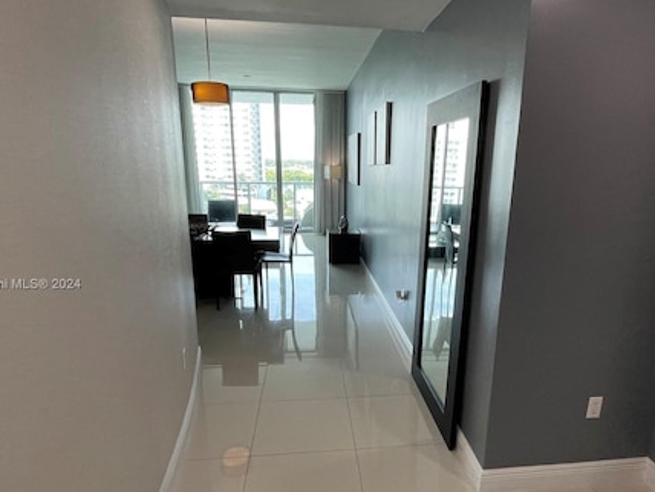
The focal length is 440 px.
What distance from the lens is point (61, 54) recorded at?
1.34 meters

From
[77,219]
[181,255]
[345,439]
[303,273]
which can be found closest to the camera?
[77,219]

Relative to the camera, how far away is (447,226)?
8.72ft

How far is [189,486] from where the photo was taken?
219 cm

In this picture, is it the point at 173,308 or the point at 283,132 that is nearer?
the point at 173,308

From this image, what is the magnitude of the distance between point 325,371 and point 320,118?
21.9 ft

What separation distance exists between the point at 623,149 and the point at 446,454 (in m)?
1.76

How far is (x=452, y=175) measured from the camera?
8.40ft

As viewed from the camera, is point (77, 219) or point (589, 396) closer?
point (77, 219)

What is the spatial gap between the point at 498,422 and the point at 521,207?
100 centimetres

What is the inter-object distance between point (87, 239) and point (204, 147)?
8192mm

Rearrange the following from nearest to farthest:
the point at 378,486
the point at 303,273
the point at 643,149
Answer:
1. the point at 643,149
2. the point at 378,486
3. the point at 303,273

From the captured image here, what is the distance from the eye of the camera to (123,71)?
1855 mm

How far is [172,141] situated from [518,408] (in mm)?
2479

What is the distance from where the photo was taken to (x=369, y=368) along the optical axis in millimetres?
3417

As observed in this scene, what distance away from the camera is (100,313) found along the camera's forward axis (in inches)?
60.3

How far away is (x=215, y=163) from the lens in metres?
9.31

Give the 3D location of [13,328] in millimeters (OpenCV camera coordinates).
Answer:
(-694, 191, 1063)

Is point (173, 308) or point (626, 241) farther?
point (173, 308)

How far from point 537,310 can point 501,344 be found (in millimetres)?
219

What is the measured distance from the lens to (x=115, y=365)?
163 cm

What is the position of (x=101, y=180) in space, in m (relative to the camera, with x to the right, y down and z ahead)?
(-0.73, -0.21, 1.58)

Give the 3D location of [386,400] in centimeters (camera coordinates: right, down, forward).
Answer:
(41, 106, 294)
